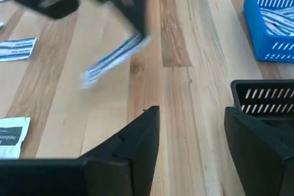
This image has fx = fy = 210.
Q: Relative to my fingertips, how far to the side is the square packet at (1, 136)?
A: 188 mm to the left
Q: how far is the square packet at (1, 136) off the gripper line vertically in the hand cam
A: 79 mm down
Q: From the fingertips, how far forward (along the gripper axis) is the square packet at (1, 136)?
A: 88 mm
